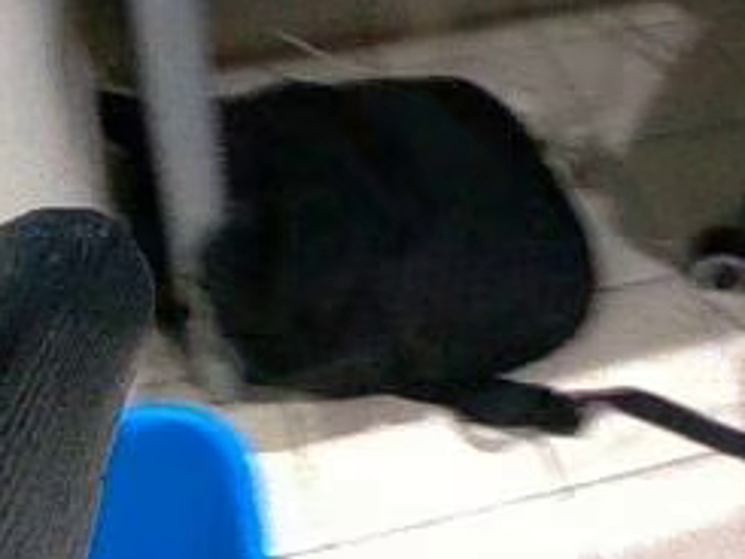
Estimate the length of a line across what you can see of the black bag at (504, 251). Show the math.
Actual size ≈ 24.3 cm
Edges: (479, 421), (523, 130)
Apparent size = √((523 - 479)² + (421 - 130)²) = 294 px
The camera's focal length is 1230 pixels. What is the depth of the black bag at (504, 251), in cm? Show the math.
Depth = focal length × actual size / apparent size = 1230 × 24.3 / 294 = 101.7 cm
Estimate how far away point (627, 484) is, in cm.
91.5
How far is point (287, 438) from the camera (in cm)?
95.2
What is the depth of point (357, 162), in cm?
100.1
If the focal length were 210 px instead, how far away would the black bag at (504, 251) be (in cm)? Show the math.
Depth = focal length × actual size / apparent size = 210 × 24.3 / 294 = 17.4 cm
